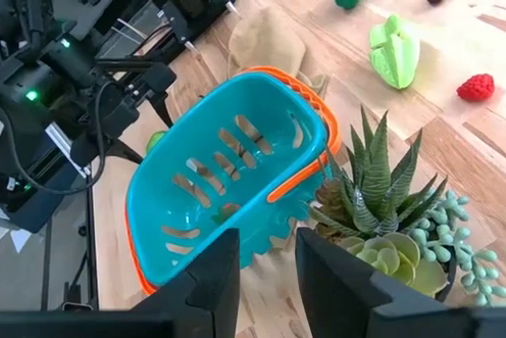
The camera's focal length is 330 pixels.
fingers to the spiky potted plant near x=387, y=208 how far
133 millimetres

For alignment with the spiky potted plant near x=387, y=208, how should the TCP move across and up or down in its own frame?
right by 84 millimetres; down by 33 millimetres

